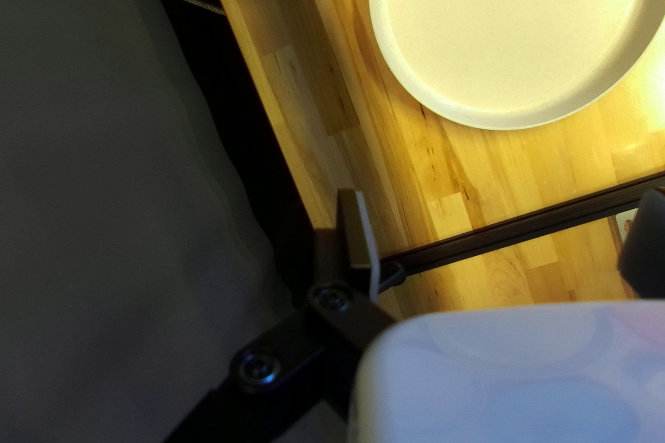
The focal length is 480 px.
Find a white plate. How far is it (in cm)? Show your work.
Position in the image: (512, 35)
Endpoints: (378, 43), (648, 43)
Apparent span = 648 - 378 = 270 px
Real span ≈ 22.5 cm
Distance = focal length * real span / apparent span = 480 * 22.5 / 270 = 40.0 cm
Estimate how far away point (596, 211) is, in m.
0.467
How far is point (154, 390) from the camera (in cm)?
41.9
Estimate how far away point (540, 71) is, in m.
0.435
